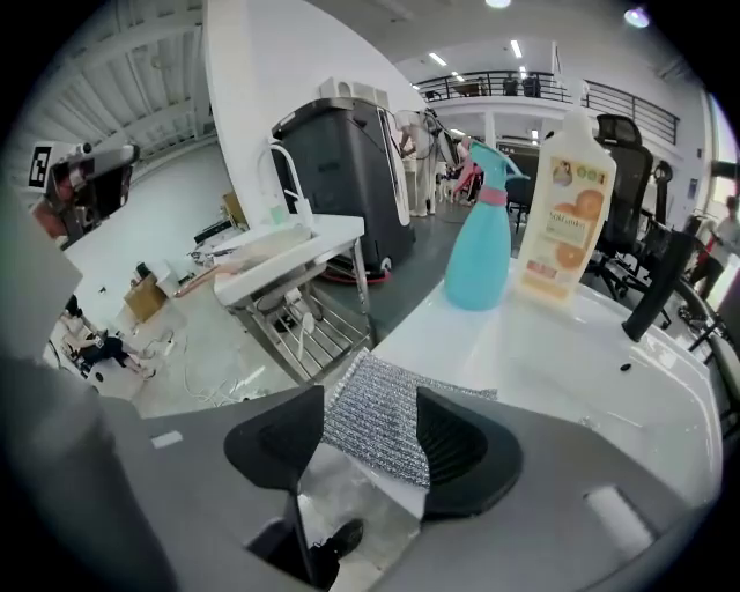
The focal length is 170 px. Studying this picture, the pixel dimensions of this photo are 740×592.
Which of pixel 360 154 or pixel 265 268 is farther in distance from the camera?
pixel 360 154

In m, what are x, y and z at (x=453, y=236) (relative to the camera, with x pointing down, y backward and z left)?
(-0.650, -1.622, -0.855)

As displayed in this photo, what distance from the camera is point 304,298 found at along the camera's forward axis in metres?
1.060

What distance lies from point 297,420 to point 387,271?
1.114 metres

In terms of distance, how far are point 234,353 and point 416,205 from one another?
2683 mm

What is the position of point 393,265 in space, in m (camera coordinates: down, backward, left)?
(-0.242, -1.195, -0.166)

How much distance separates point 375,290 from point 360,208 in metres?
0.480

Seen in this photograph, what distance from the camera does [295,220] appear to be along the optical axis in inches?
32.26

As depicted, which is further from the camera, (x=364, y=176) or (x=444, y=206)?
(x=444, y=206)

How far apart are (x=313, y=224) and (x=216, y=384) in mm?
1380

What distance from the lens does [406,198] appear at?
3.692 ft

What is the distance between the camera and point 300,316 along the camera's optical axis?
111.9 cm

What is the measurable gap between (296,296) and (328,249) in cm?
76.3

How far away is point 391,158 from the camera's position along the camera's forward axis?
869 mm

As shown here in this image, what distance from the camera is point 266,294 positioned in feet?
1.557

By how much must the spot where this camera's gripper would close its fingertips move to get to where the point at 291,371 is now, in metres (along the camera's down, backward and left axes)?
(0.217, -0.495, 0.287)

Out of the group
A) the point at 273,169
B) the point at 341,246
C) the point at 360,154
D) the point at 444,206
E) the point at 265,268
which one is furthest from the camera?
the point at 444,206

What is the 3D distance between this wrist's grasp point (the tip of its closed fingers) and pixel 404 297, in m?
0.912

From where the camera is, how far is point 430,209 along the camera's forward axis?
2235 millimetres

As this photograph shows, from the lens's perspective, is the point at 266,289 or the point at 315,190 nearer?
the point at 266,289

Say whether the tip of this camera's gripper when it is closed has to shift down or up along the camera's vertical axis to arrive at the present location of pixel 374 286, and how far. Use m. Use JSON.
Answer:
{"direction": "up", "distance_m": 0.141}

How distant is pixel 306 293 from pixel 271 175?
0.762 m

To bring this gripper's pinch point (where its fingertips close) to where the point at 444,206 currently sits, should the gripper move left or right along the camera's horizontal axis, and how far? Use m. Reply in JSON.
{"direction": "right", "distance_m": 1.292}

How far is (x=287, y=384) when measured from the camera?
3.293 ft

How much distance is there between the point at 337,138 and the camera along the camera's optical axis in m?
0.634

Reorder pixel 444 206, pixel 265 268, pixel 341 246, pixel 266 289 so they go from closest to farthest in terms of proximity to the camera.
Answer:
pixel 265 268 < pixel 266 289 < pixel 341 246 < pixel 444 206

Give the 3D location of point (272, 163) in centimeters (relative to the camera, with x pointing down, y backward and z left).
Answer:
(-81.2, -80.2, 57.9)
